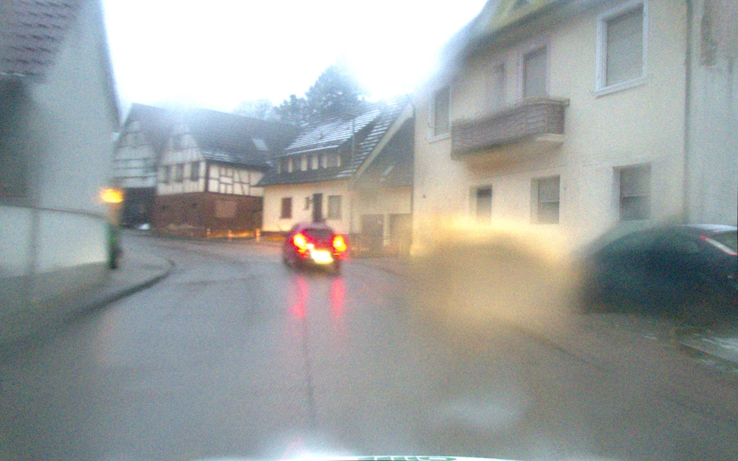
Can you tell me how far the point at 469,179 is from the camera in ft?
64.8

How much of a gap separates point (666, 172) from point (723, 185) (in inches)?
42.9

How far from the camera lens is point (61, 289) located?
1142cm

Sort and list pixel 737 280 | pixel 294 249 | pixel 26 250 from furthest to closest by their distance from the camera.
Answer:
1. pixel 294 249
2. pixel 26 250
3. pixel 737 280

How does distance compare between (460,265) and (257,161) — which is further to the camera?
(257,161)

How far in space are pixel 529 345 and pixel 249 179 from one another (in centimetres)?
3819

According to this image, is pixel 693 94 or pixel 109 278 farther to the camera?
pixel 109 278

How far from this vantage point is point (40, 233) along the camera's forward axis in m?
10.2

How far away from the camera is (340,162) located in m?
36.5

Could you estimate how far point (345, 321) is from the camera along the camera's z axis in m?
9.94

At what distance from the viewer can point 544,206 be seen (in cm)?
1701

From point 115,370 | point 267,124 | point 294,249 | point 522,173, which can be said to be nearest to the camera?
point 115,370

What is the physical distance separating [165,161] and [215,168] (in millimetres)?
5524

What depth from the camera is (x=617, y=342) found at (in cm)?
831

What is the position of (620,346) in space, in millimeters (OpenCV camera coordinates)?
(3173, 1482, 8039)

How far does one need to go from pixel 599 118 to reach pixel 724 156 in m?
3.08

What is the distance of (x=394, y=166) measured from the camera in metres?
33.4

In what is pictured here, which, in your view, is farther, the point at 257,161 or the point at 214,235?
the point at 257,161

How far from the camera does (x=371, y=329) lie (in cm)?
917

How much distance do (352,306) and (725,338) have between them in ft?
20.6

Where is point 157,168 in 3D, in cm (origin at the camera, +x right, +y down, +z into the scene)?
(-1642, -417, 4686)

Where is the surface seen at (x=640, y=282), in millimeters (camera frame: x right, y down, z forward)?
(4449, 893, 10408)

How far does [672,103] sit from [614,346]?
6.88 meters
